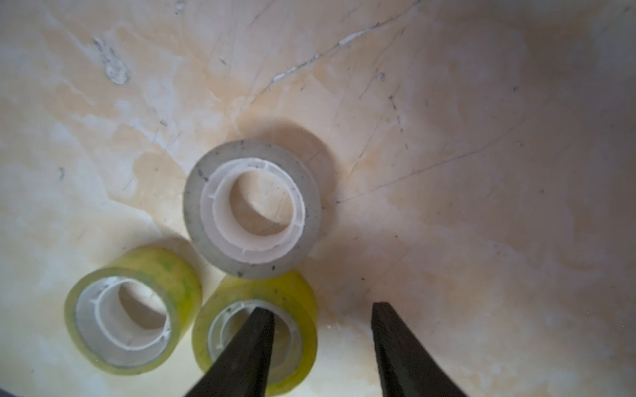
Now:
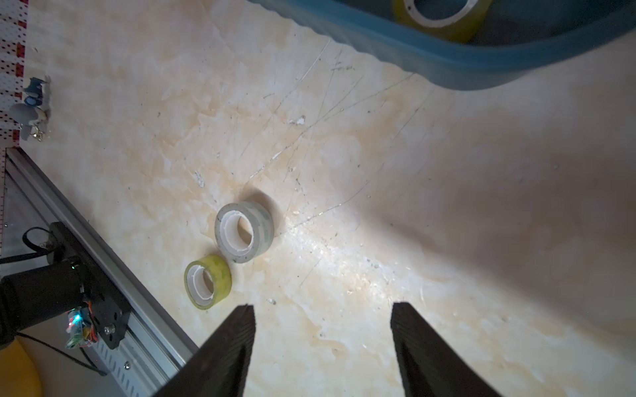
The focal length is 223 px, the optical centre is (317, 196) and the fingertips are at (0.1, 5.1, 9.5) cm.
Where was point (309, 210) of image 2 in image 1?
[406, 160]
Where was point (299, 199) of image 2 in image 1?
[389, 138]
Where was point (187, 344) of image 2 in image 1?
out of view
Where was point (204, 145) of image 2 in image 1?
out of view
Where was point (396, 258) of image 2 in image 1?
[536, 241]
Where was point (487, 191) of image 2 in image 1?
out of view
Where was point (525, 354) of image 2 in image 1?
out of view
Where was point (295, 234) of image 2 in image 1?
[369, 205]
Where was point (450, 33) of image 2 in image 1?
out of view
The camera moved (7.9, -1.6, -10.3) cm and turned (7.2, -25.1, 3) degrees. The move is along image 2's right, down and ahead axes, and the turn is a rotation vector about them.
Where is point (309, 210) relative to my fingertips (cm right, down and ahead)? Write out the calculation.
In image 1: (406, 160)
Lens distortion: small
With the camera's turn undone = (406, 160) rotated by (-7.2, 25.1, -3) degrees = (549, 172)
Disparity in x = 549 − 309 = 240 px
Pixels from centre = 549 − 317 = 232 px
Depth = (focal length × move right − pixels from centre × move ahead) / disparity = (223 × 7.9 − 232 × (-10.3)) / 240 = (1761.7 − (-2389.6)) / 240 = 4151.3 / 240 = 17.3 cm
Right of the camera = (x − centre x) × depth / focal length = (309 − 317) × 17.3 / 223 = -0.6 cm
Down from the camera = (y − centre y) × depth / focal length = (210 − 196) × 17.3 / 223 = 1.1 cm
From the fingertips = (right, down, depth) − fingertips = (-0.6, 1.1, 17.3) − (0.1, 5.1, 9.5) = (-0.7, -4.0, 7.8) cm
Between the fingers? no
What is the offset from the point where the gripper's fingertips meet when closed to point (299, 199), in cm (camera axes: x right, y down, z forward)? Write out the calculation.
In image 1: (389, 138)
Lens distortion: small
With the camera's turn undone = (389, 138) rotated by (-7.2, 25.1, -3) degrees = (516, 148)
Disparity in x = 516 − 299 = 217 px
Pixels from centre = 516 − 317 = 199 px
Depth = (focal length × move right − pixels from centre × move ahead) / disparity = (223 × 7.9 − 199 × (-10.3)) / 217 = (1761.7 − (-2049.7)) / 217 = 3811.4 / 217 = 17.6 cm
Right of the camera = (x − centre x) × depth / focal length = (299 − 317) × 17.6 / 223 = -1.4 cm
Down from the camera = (y − centre y) × depth / focal length = (199 − 196) × 17.6 / 223 = 0.2 cm
From the fingertips = (right, down, depth) − fingertips = (-1.4, 0.2, 17.6) − (0.1, 5.1, 9.5) = (-1.5, -4.9, 8.1) cm
Between the fingers? no
